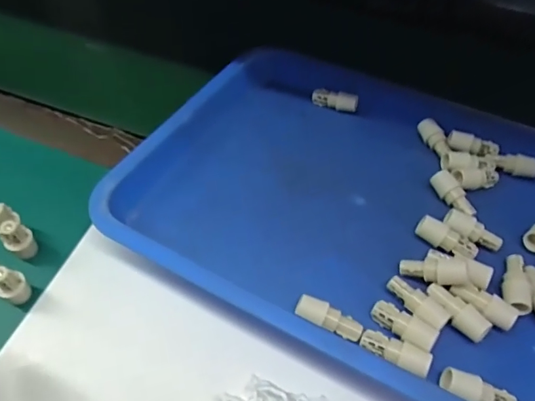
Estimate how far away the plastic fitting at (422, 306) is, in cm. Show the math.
Opposite edges: (388, 281), (445, 324)
Actual span ≈ 6.1 cm
Span in the image = √((445 - 388)² + (324 - 281)²) = 71 px
Focal length ≈ 450 px
Depth = focal length × actual span / span in the image = 450 × 6.1 / 71 = 38.7 cm
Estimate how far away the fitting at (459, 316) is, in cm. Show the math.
Opposite edges: (427, 288), (486, 334)
Actual span ≈ 6.3 cm
Span in the image = √((486 - 427)² + (334 - 288)²) = 75 px
Depth = focal length × actual span / span in the image = 450 × 6.3 / 75 = 37.8 cm
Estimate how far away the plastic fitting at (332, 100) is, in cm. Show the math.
Opposite edges: (311, 96), (357, 104)
Actual span ≈ 5.8 cm
Span in the image = √((357 - 311)² + (104 - 96)²) = 47 px
Depth = focal length × actual span / span in the image = 450 × 5.8 / 47 = 55.5 cm
